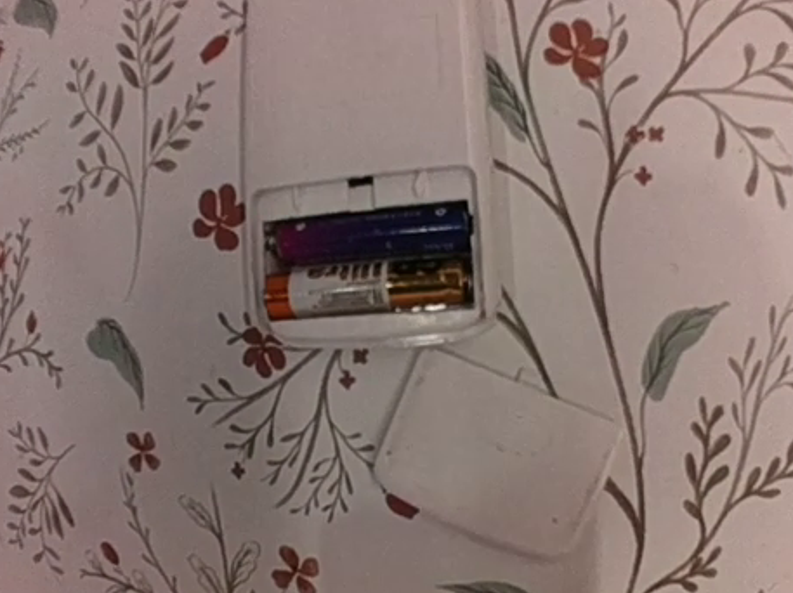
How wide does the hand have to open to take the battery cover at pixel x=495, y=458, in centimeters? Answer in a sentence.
The true width of the battery cover at pixel x=495, y=458 is 5 cm.

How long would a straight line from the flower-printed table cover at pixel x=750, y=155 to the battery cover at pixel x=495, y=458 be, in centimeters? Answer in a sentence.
A straight line from the flower-printed table cover at pixel x=750, y=155 to the battery cover at pixel x=495, y=458 would be 9 cm long.

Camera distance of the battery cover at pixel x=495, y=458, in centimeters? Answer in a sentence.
In this image, the depth of the battery cover at pixel x=495, y=458 is roughly 13 cm.

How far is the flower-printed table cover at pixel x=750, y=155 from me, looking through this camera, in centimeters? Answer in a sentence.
The estimated depth of the flower-printed table cover at pixel x=750, y=155 from the camera is 12 cm.

